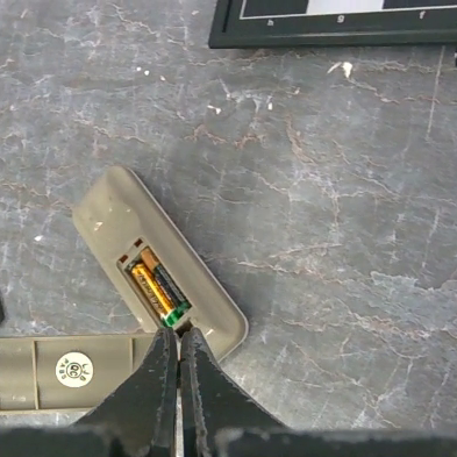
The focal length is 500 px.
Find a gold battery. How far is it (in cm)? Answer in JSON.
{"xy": [152, 290], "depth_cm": 27.5}
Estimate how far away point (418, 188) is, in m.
0.230
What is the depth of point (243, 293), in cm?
26.9
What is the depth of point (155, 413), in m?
0.085
